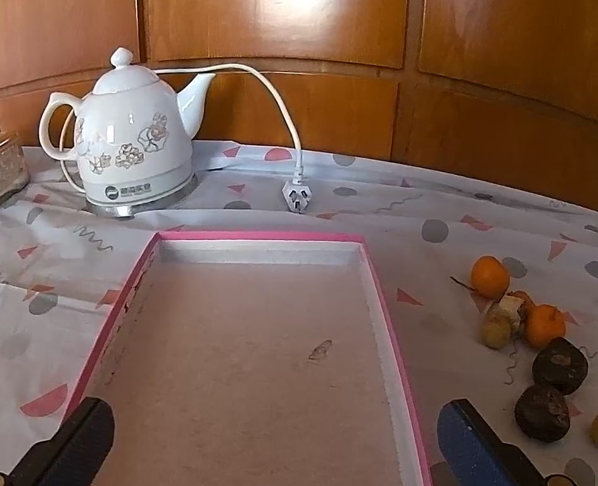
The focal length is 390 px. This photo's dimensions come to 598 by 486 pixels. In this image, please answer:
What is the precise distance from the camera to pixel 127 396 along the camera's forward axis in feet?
0.70

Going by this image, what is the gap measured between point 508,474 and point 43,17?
0.76 m

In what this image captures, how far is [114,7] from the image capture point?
46.5 cm

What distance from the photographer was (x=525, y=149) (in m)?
0.49

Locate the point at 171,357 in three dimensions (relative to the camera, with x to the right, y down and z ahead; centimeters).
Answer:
(-8.6, 7.7, 24.5)

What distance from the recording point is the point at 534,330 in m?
0.27

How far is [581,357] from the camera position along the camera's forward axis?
23.3 cm

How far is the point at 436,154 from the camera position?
1.734 ft

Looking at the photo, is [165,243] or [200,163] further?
[200,163]

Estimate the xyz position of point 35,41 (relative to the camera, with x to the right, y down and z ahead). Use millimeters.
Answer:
(-443, -367, 493)

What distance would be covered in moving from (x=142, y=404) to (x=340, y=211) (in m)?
0.31

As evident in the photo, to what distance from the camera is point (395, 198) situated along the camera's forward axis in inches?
18.99

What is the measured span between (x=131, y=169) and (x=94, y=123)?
7.3 centimetres

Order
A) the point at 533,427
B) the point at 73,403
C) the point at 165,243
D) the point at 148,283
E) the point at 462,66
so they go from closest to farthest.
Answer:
the point at 73,403, the point at 533,427, the point at 148,283, the point at 165,243, the point at 462,66

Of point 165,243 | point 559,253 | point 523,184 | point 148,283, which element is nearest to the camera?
point 148,283

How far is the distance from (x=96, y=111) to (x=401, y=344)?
0.39 meters

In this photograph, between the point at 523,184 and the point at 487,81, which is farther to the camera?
the point at 523,184

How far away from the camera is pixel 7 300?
286mm

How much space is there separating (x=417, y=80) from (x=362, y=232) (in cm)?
25.6

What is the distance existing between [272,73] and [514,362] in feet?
1.49

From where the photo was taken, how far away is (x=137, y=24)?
0.48 m

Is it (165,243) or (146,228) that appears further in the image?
(146,228)

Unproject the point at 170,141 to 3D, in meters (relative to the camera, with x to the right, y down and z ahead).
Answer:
(-0.145, -0.119, 0.420)
